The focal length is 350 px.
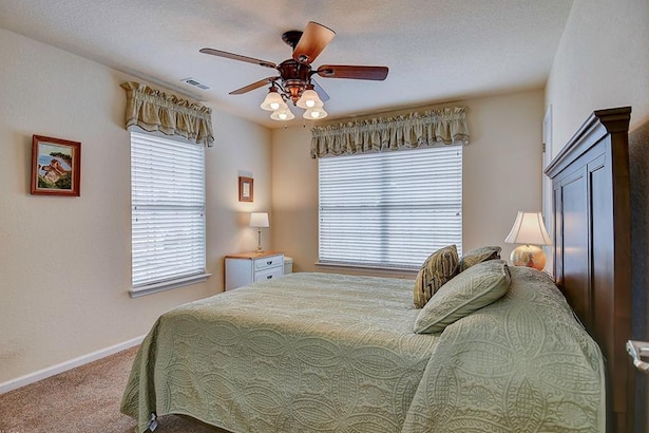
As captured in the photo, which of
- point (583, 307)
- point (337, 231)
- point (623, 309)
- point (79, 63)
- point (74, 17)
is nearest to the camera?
point (623, 309)

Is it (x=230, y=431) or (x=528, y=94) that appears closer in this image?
(x=230, y=431)

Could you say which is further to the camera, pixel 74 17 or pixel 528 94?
pixel 528 94

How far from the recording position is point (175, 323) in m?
2.02

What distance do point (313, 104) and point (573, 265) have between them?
1756 millimetres

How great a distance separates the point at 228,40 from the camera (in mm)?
2646

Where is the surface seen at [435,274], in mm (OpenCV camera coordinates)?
(661, 343, 2125)

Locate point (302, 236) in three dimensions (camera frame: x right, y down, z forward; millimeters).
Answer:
(-326, 284, 5184)

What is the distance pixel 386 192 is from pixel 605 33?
10.3 feet

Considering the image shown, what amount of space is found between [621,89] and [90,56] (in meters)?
3.59

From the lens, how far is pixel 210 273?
427cm

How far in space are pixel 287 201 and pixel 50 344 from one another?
10.6 feet

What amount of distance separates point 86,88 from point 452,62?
316cm

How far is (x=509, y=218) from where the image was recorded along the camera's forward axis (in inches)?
155

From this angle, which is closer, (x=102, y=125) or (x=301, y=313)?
(x=301, y=313)

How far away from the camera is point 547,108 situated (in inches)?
135

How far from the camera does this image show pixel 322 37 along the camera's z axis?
2.07m

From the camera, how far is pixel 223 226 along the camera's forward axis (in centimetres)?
448

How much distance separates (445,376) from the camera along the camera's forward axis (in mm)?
1336

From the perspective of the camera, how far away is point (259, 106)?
4.23 meters

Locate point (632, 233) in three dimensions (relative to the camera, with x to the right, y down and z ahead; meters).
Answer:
(1.01, 0.06, 1.17)

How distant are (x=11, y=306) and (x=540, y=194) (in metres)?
4.82

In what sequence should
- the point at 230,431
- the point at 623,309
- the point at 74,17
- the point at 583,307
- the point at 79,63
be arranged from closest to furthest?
the point at 623,309 < the point at 583,307 < the point at 230,431 < the point at 74,17 < the point at 79,63
